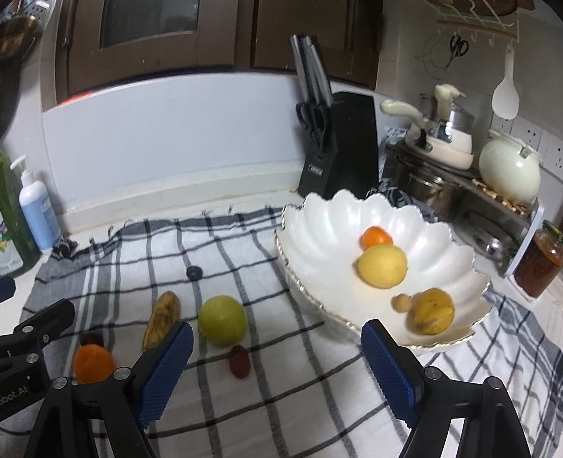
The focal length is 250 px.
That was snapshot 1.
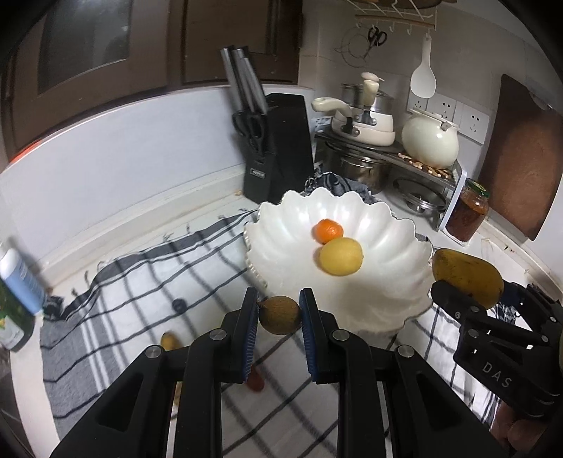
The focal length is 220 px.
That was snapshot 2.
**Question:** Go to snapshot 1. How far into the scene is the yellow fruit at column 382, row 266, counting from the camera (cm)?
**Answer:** 27.2

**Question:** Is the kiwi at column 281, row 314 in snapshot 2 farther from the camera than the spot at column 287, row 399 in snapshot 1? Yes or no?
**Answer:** no

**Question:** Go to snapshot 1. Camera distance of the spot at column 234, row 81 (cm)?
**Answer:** 38.4

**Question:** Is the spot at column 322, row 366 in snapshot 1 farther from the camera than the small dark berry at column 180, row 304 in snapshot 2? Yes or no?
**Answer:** no

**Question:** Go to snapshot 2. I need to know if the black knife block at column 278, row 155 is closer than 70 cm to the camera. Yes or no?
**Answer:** yes

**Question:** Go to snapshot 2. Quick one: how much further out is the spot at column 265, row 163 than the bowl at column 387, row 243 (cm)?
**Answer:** 5.8

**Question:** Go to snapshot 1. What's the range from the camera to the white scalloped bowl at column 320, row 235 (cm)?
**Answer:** 35.7

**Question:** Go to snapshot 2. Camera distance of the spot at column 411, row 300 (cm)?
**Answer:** 24.3

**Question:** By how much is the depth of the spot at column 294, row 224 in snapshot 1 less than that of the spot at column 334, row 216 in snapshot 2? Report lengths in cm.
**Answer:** 7.1

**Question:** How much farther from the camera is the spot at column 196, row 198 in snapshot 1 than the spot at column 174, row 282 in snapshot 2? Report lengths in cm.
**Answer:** 16.3

